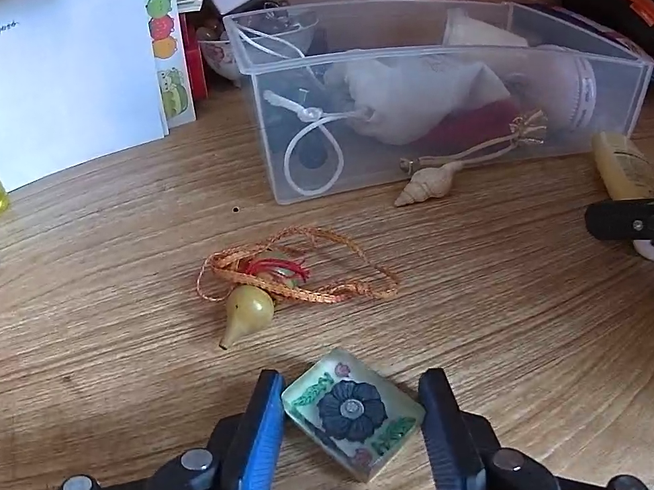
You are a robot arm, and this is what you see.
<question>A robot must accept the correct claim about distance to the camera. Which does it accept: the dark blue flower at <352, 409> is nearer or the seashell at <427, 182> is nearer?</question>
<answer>the dark blue flower is nearer</answer>
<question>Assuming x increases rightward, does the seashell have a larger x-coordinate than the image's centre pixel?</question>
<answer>yes</answer>
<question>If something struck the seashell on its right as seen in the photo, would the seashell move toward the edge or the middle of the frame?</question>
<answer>the middle</answer>
